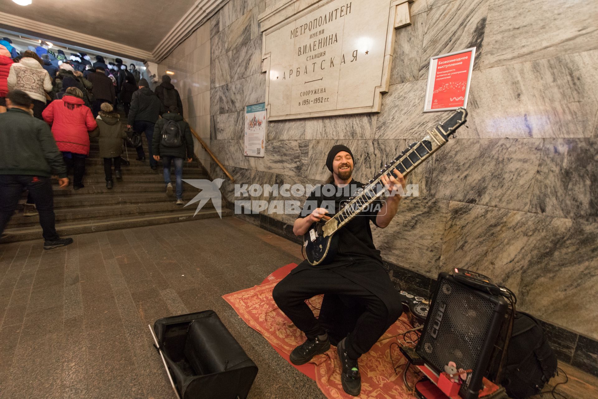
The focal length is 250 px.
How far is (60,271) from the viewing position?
110 inches

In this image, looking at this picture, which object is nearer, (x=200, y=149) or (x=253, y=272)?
(x=253, y=272)

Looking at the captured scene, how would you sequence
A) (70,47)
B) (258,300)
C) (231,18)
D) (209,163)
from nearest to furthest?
(258,300) → (231,18) → (209,163) → (70,47)

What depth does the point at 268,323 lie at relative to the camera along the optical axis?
2.19 m

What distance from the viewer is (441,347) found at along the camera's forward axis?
1.48 metres

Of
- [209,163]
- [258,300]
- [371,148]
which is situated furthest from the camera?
[209,163]

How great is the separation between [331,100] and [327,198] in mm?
1915

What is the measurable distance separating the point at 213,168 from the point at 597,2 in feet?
21.4

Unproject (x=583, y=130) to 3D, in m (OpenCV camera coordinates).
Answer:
(1.98, -0.48, 1.76)

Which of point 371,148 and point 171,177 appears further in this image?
point 171,177

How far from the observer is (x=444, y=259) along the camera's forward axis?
246 centimetres

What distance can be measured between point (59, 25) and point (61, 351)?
10.4 m

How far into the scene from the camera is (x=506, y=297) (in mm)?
1296

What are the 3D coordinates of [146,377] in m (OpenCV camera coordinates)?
(-0.96, 1.12, 1.59)

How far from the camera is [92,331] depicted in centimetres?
195

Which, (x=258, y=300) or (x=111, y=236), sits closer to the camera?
(x=258, y=300)

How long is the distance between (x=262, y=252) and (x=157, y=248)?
1492 millimetres

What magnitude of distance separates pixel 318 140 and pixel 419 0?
185cm

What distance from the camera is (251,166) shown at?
16.9 ft

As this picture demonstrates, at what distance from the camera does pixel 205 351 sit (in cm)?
143

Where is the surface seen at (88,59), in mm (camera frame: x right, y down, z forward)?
(-8117, -5405, 9719)

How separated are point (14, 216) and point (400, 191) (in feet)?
17.2

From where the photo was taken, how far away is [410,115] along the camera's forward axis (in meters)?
2.62
